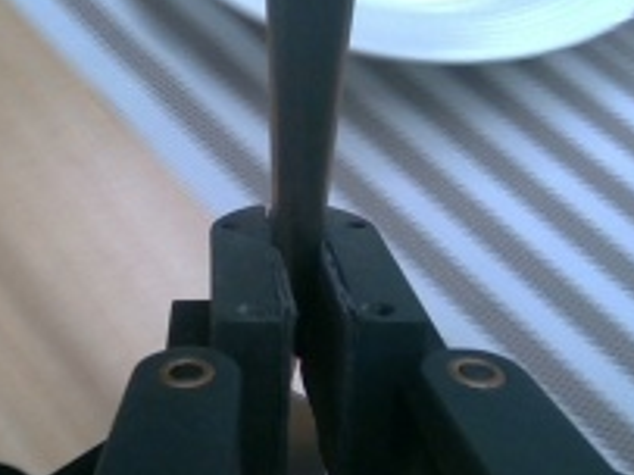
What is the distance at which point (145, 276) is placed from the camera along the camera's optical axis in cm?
20.2

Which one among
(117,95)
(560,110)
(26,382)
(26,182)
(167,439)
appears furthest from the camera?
(560,110)

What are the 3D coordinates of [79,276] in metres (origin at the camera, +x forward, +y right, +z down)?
(0.199, -0.072, 0.012)

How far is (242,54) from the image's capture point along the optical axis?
246 mm

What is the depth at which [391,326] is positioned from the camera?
0.076 metres

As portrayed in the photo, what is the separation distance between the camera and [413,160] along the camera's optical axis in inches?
9.25

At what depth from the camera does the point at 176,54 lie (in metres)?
0.242

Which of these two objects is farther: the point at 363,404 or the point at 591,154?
the point at 591,154

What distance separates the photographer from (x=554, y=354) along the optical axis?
21.0cm

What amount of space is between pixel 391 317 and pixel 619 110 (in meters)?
0.214

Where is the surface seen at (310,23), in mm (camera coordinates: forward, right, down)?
(66, -1, -21)

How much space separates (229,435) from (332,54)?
1.51 inches

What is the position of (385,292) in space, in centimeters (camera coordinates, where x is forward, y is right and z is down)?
(8.2, 0.8, 0.6)

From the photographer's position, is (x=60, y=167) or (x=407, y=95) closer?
(x=60, y=167)

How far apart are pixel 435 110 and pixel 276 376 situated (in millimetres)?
186

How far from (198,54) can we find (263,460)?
193mm

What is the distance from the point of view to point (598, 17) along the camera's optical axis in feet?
0.750

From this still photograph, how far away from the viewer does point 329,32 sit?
0.067m

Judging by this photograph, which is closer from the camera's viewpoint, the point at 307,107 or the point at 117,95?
the point at 307,107

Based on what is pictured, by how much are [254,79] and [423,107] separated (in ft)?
0.199

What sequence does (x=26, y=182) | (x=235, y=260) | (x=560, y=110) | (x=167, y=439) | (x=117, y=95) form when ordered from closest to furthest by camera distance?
(x=167, y=439), (x=235, y=260), (x=26, y=182), (x=117, y=95), (x=560, y=110)

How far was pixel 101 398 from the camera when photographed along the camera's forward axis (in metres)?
0.184

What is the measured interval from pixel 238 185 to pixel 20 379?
0.090m
